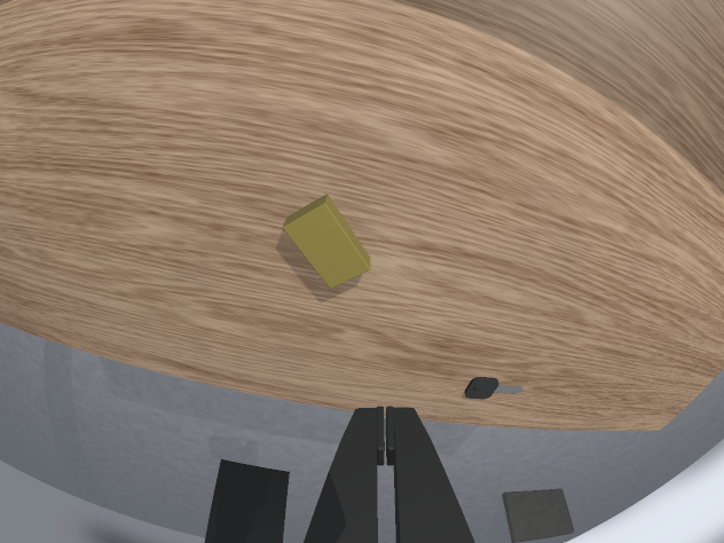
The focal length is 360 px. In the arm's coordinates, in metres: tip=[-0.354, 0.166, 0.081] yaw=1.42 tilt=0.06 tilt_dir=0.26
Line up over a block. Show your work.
Block: at (328, 242)
Going straight down, the gripper lands at: (375, 246)
Error right in the picture ≈ -0.025 m
Error up in the picture ≈ 0.010 m
Picture right, in the arm's axes = (cos(yaw), sin(yaw)) = (cos(1.42), sin(1.42)) = (0.150, 0.989)
Picture up, in the arm's axes = (-sin(yaw), cos(yaw)) = (-0.989, 0.150)
Move = error right * picture right + error up * picture up = -0.025 * (0.150, 0.989) + 0.010 * (-0.989, 0.150) = (-0.014, -0.023) m
Target = tip + move = (-0.354, 0.166) + (-0.014, -0.023) = (-0.368, 0.143) m
Length of the move = sqrt((-0.014)^2 + (-0.023)^2) = 0.027 m
Lined up before moving (within 0.02 m)? 0.027 >= 0.02, so no
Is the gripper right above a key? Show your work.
Key: at (488, 387)
Going straight down, the gripper lands at: (375, 246)
Error right in the picture ≈ 0.092 m
Error up in the picture ≈ -0.127 m
Picture right, in the arm's axes = (cos(yaw), sin(yaw)) = (cos(1.42), sin(1.42)) = (0.150, 0.989)
Picture up, in the arm's axes = (-sin(yaw), cos(yaw)) = (-0.989, 0.150)
Move = error right * picture right + error up * picture up = 0.092 * (0.150, 0.989) + (-0.127) * (-0.989, 0.150) = (0.139, 0.072) m
Target = tip + move = (-0.354, 0.166) + (0.139, 0.072) = (-0.215, 0.238) m
Length of the move = sqrt(0.139^2 + 0.072^2) = 0.157 m
Lined up (within 0.02 m)? 0.157 >= 0.02, so no
